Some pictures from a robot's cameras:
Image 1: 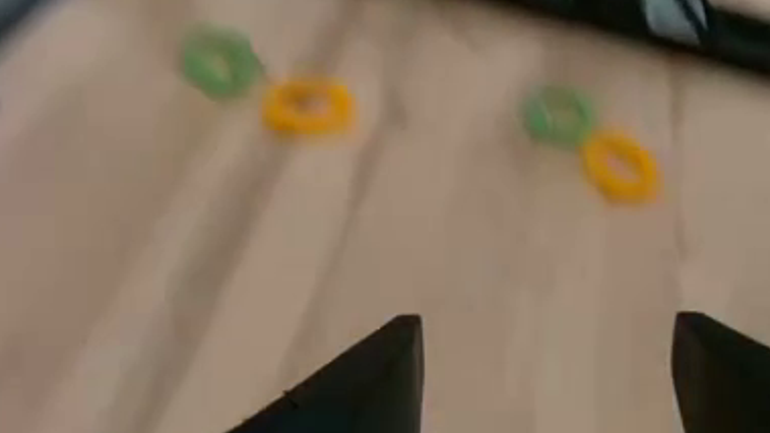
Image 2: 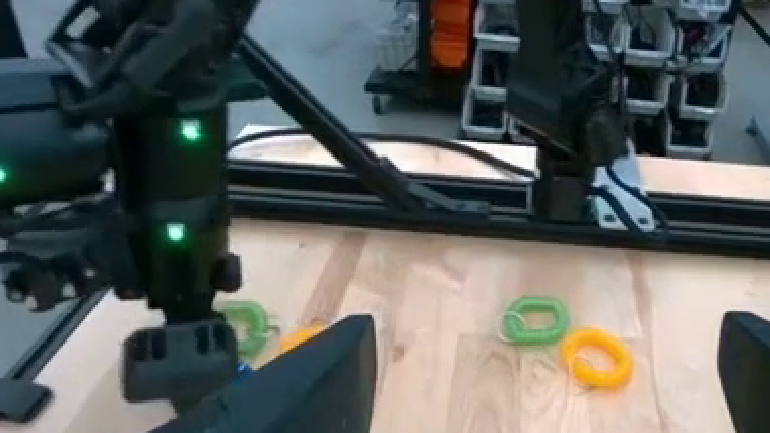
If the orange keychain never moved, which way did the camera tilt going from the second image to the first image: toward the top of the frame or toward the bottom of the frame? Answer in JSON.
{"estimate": "toward the bottom of the frame"}
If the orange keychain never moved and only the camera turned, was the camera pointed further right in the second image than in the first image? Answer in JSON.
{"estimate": "no"}
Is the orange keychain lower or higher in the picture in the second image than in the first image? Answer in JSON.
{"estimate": "lower"}
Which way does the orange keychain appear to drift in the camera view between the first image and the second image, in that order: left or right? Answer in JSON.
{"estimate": "right"}
